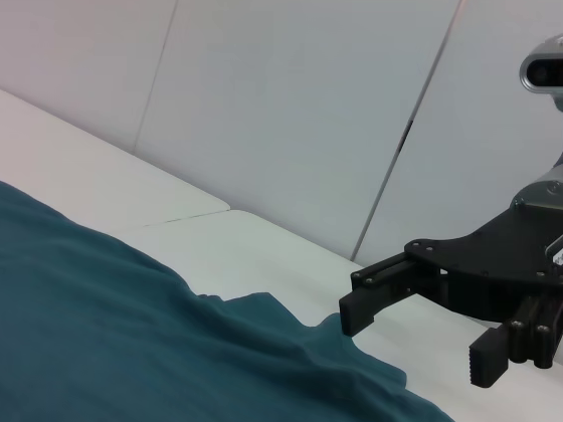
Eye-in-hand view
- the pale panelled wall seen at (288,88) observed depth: 86.4 cm.
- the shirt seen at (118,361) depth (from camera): 41.6 cm.
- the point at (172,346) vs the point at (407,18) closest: The point at (172,346).
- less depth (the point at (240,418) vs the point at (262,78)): The point at (240,418).
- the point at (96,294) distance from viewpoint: 49.0 cm.
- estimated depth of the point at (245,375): 45.6 cm.
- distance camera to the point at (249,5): 87.1 cm.
